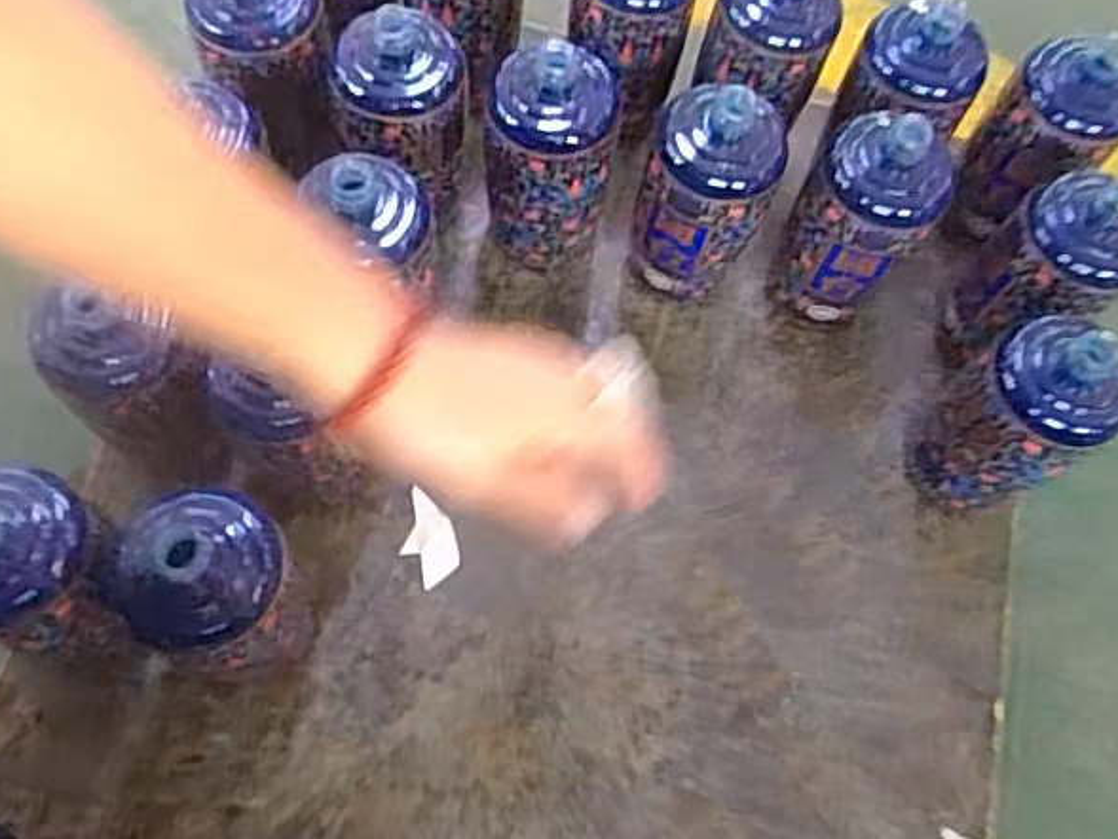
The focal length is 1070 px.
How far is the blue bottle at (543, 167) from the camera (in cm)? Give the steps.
Edges: (559, 37), (538, 270)
Actual span ≈ 15.4 cm
Apparent span = √((559 - 538)² + (270 - 37)²) = 234 px
Depth = focal length × actual span / apparent span = 1070 × 15.4 / 234 = 70.4 cm
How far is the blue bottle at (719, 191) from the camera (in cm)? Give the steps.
Edges: (736, 84), (680, 297)
Actual span ≈ 14.3 cm
Apparent span = √((736 - 680)² + (297 - 84)²) = 220 px
Depth = focal length × actual span / apparent span = 1070 × 14.3 / 220 = 69.5 cm
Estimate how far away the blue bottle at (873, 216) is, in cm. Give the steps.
Edges: (930, 122), (786, 307)
Actual span ≈ 15.5 cm
Apparent span = √((930 - 786)² + (307 - 122)²) = 234 px
Depth = focal length × actual span / apparent span = 1070 × 15.5 / 234 = 70.9 cm
